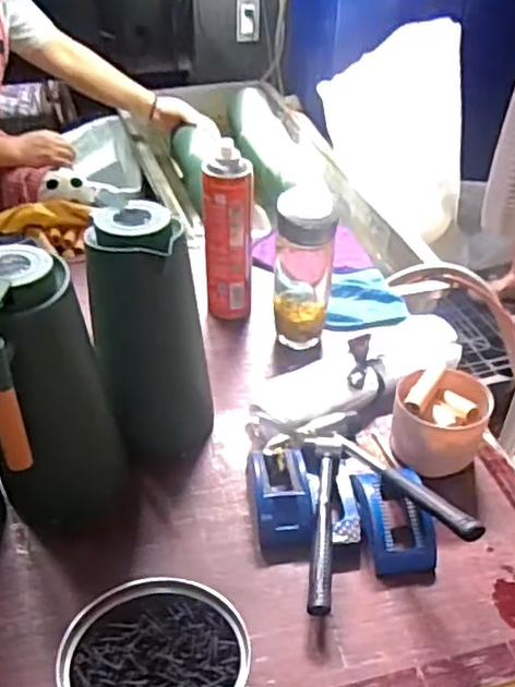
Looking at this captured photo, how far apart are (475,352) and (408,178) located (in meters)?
0.521

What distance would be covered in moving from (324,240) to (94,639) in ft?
1.834

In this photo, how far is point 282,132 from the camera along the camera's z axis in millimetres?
2149

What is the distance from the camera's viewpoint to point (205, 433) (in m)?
0.818

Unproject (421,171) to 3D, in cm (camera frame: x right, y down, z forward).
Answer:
(46.5, -45.3, 209.7)

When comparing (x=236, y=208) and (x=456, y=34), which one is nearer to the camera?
(x=236, y=208)

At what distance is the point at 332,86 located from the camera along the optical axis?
200.0cm

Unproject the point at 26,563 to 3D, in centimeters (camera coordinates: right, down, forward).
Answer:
(-23.0, 22.0, 66.6)

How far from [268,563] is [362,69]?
162.1 centimetres

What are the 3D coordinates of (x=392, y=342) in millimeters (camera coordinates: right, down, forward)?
(173, 6, 904)

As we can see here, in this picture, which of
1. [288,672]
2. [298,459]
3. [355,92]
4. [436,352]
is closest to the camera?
[288,672]

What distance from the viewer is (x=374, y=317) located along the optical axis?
1038mm

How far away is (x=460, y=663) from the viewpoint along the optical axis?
575 millimetres

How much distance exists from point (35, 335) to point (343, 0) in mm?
1813

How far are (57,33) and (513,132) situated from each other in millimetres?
1203

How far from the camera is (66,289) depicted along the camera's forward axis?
63.8 cm

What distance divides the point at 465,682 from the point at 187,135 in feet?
5.465

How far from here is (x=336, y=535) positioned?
0.676m

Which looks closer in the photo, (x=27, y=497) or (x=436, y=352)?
(x=27, y=497)

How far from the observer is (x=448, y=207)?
2136mm

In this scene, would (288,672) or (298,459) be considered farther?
(298,459)

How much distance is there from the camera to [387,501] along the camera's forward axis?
2.393ft

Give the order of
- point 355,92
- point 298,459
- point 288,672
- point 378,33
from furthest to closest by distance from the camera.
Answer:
1. point 378,33
2. point 355,92
3. point 298,459
4. point 288,672
